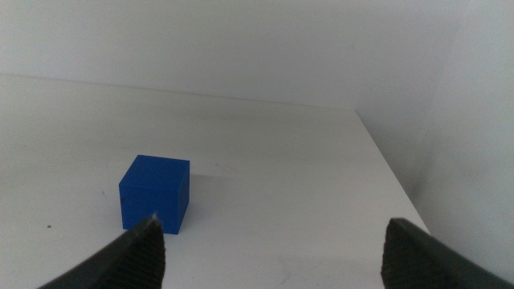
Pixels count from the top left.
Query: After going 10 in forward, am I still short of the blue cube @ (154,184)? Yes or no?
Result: No
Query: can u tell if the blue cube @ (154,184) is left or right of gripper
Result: left
